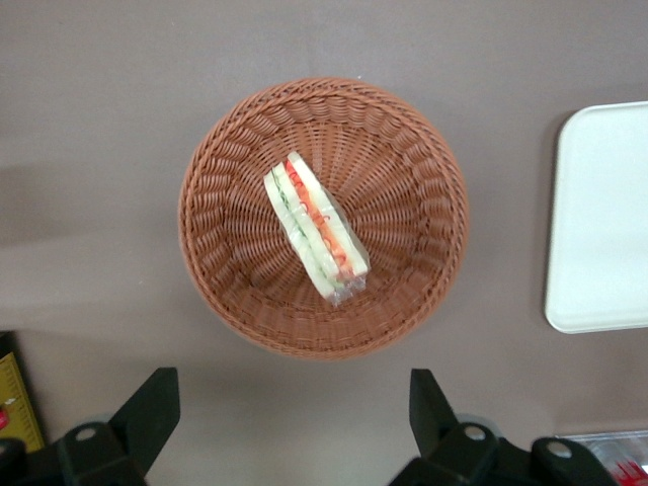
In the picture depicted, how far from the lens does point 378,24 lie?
1.294 ft

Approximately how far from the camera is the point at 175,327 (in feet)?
1.59

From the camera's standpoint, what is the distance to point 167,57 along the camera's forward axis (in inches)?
15.74

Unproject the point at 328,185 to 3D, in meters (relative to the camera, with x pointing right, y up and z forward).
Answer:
(0.002, 0.067, 0.419)

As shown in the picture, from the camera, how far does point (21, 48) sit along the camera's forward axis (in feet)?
1.30

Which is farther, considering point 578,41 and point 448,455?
point 578,41

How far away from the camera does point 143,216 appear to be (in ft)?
1.46

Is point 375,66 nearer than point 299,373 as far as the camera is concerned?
Yes

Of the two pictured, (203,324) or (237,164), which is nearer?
(237,164)

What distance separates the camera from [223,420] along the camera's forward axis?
52.5 centimetres

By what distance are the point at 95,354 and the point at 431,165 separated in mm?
466

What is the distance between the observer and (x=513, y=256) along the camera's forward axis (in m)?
0.47

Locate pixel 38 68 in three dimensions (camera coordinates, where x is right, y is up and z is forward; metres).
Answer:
(-0.295, 0.185, 0.401)

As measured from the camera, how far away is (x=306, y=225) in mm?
360

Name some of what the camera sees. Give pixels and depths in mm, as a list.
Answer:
- round reddish-brown wicker basket [209,193]: 403 mm
- sandwich [316,242]: 349 mm
- cream tray [602,218]: 451 mm

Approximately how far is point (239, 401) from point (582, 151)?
1.676ft

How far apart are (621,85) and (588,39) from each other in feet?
0.20
